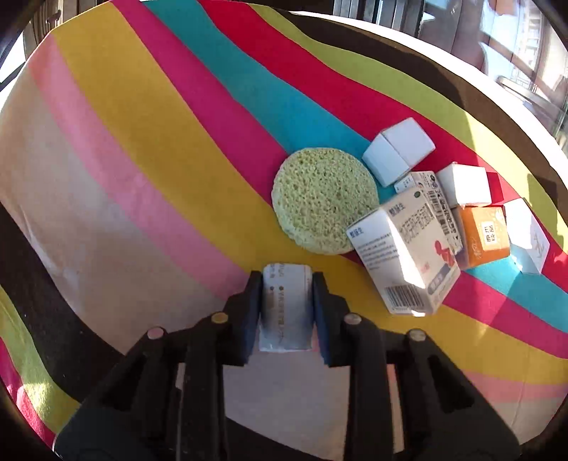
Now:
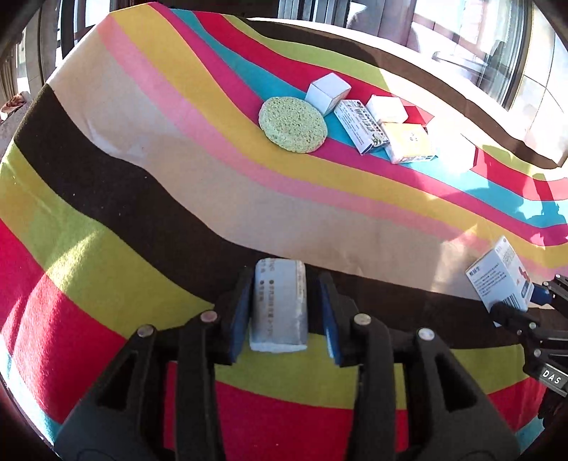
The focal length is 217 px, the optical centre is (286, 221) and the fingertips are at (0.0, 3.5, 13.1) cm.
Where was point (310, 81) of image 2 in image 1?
[378, 127]
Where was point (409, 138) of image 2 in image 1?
[485, 236]
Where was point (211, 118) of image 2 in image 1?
[179, 205]
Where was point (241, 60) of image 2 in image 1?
[267, 83]
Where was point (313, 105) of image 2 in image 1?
[369, 166]
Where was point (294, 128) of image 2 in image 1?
[325, 218]
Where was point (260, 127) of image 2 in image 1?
[274, 213]
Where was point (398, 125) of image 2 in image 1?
[477, 211]
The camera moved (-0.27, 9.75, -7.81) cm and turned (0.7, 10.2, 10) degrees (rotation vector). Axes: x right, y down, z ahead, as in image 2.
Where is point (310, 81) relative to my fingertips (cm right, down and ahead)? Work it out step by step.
In image 1: (378, 127)
Lens distortion: too large to triangulate
Depth by eye ≈ 25.7 cm
Right of the camera ≈ 3.3 cm
Down from the camera ≈ -19.6 cm
Offset = (right, down, depth) - fingertips = (3.3, -19.6, 25.7) - (0.0, 3.5, 13.1) = (3.3, -23.1, 12.6) cm
Between the fingers? no
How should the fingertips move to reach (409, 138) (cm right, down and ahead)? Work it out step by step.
In image 1: (485, 236)
Lens distortion: too large to triangulate
Depth by eye ≈ 22.6 cm
Right of the camera ≈ 15.4 cm
Down from the camera ≈ -10.4 cm
Offset = (right, down, depth) - fingertips = (15.4, -10.4, 22.6) - (0.0, 3.5, 13.1) = (15.4, -13.9, 9.5) cm
Between the fingers? no
